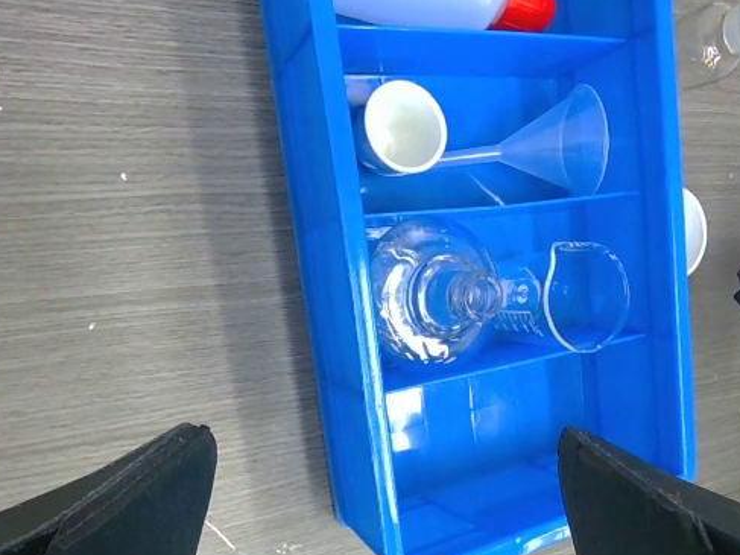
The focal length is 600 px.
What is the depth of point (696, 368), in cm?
46.3
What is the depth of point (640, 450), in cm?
37.0
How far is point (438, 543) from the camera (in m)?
0.299
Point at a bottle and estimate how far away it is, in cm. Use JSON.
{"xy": [719, 32], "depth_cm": 35.1}
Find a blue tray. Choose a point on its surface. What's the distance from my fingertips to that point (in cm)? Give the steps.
Where the fingertips would meet: pixel (384, 435), depth ≈ 14.9 cm
Blue tray: pixel (442, 453), depth ≈ 36.8 cm
Forward = object depth − fingertip depth = 36.8 − 14.9 = 21.9 cm
Right of the fingertips ≈ 3.1 cm
Down from the fingertips ≈ 3.8 cm
Distance = √(forward² + right² + down²) = √(21.9² + 3.1² + 3.8²) = 22.4 cm
